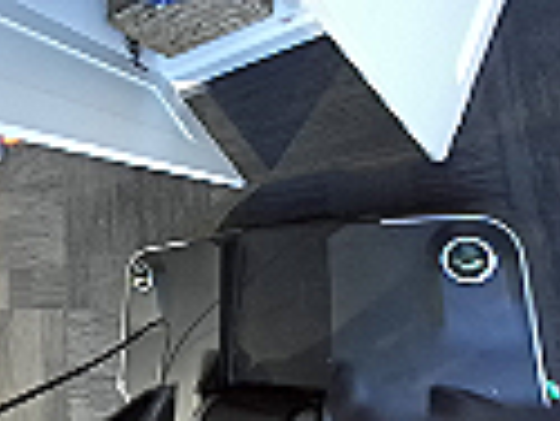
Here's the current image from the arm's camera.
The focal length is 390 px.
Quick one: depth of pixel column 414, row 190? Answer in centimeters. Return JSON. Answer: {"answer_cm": 79.8}
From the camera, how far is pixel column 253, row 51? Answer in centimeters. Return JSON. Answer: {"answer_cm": 93.0}
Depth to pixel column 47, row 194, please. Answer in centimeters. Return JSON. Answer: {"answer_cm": 132.9}
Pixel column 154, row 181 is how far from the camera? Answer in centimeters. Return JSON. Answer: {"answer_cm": 110.2}
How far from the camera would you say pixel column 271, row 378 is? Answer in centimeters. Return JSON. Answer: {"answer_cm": 60.4}
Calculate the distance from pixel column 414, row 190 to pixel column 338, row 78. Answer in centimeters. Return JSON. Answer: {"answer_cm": 29.8}
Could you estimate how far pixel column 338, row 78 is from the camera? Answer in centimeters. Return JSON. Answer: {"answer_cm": 88.4}
